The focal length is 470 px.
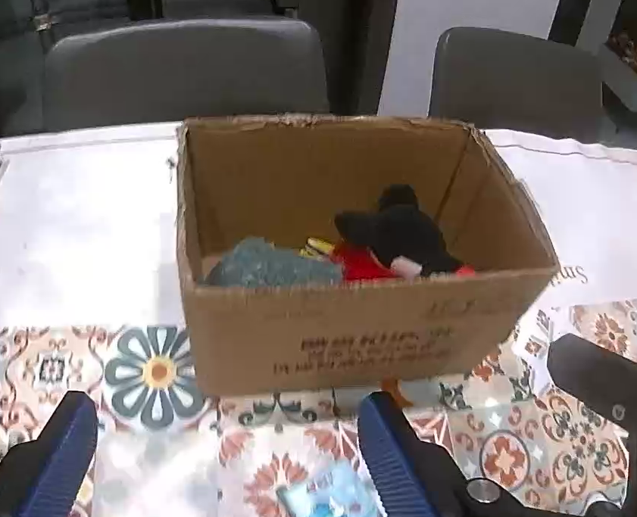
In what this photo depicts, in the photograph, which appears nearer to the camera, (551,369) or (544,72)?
(551,369)

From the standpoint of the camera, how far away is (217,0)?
2660mm

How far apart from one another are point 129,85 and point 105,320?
0.328m

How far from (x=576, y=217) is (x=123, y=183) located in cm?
56.0

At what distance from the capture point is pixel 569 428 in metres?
0.364

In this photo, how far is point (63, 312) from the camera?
36.9cm

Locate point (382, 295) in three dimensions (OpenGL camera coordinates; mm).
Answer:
(35, -20, -249)

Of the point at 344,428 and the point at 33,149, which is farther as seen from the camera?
the point at 33,149

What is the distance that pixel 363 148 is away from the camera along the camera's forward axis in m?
0.355

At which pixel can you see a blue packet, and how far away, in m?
[335, 514], 0.274 m

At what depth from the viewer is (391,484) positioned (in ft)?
0.302

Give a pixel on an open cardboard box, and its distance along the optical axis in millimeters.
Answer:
(368, 340), 291 millimeters

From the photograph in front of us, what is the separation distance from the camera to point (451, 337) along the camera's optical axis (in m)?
0.310

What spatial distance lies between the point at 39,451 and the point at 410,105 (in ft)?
5.408

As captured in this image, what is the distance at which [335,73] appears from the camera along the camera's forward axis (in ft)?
5.552

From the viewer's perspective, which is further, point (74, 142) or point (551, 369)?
point (74, 142)

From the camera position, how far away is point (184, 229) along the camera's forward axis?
0.245 m

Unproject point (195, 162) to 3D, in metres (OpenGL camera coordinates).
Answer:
(-0.089, 0.072, -0.332)

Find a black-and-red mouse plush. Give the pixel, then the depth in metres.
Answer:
(398,232), 0.353 metres

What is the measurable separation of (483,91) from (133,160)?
20.18 inches

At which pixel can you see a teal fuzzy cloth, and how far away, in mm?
[263, 269], 365 mm
